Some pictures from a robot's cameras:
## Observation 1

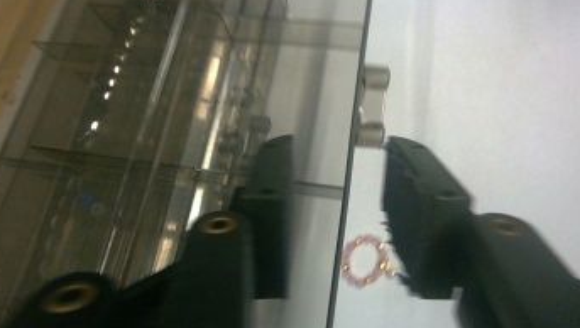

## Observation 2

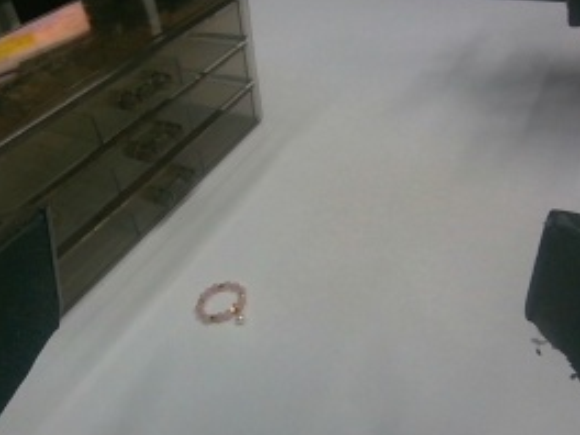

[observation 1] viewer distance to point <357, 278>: 0.206 metres
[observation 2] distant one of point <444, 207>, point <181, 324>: point <444, 207>
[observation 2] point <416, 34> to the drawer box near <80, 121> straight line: 0.383 metres
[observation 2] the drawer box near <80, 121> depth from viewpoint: 0.235 metres
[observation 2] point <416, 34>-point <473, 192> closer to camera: point <473, 192>
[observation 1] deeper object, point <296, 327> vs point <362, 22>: point <362, 22>
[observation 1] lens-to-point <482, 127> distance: 0.221 metres
